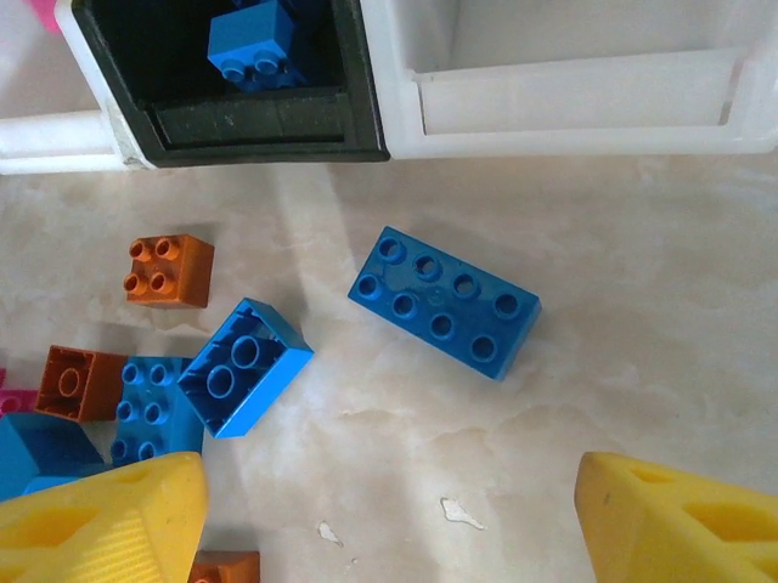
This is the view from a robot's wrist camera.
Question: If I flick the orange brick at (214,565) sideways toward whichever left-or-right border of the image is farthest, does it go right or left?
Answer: right

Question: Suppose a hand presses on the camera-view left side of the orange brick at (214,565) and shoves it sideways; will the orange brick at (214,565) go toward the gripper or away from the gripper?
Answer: toward the gripper

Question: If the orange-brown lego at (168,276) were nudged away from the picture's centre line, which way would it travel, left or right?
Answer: left

